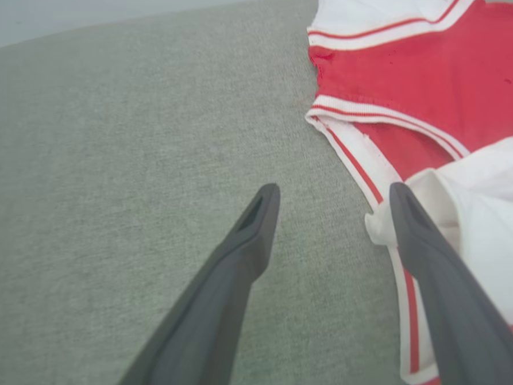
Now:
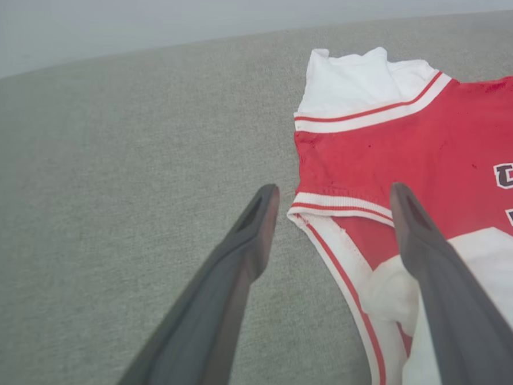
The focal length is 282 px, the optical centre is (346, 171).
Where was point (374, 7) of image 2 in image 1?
out of view
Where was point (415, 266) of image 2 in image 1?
on the gripper
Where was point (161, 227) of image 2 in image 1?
hidden
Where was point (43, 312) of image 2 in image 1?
out of view
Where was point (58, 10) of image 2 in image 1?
out of view
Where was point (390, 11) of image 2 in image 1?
out of view
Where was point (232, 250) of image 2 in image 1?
on the gripper
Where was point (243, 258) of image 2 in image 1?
on the gripper
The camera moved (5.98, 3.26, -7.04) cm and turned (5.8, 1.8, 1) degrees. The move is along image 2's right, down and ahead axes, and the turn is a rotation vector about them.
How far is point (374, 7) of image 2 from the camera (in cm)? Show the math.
In image 1: out of view, so can't triangulate
Estimated depth ≈ 59.0 cm
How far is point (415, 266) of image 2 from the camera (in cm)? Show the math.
In image 1: it moves with the camera, so can't triangulate
Estimated depth ≈ 8.0 cm
